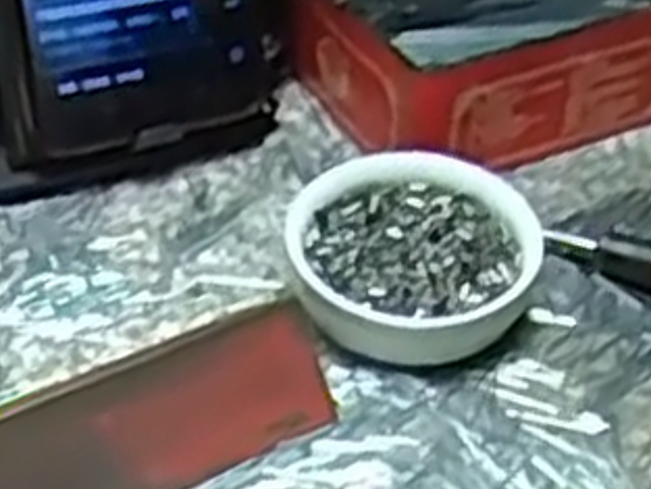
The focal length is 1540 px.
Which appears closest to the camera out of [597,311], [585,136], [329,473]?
[329,473]

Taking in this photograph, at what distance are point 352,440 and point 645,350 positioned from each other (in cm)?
9.5

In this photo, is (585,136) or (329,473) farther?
(585,136)

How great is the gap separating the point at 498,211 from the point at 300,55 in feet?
0.357

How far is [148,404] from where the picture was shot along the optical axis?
0.400 metres

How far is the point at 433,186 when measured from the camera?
1.542 feet

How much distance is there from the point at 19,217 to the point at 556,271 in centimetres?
16.7

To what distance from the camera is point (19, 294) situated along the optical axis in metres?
0.456

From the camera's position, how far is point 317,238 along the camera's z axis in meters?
0.452

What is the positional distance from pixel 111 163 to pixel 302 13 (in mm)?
85

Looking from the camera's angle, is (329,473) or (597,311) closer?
(329,473)

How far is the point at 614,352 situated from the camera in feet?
1.476

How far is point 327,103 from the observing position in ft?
1.733

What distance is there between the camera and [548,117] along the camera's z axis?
51.2 centimetres

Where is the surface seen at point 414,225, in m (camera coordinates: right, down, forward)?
(0.027, -0.006, 0.464)

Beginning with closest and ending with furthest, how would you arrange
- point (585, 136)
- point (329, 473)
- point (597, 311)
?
point (329, 473) < point (597, 311) < point (585, 136)

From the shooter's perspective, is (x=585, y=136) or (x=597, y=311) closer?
(x=597, y=311)

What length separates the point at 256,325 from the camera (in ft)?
1.374

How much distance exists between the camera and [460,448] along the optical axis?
1.364 ft

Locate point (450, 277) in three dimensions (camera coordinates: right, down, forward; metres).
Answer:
(0.036, 0.010, 0.446)

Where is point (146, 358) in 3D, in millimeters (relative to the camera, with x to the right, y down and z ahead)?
(-46, 29, 402)

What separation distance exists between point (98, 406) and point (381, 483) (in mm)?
76

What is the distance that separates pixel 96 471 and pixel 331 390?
0.240ft
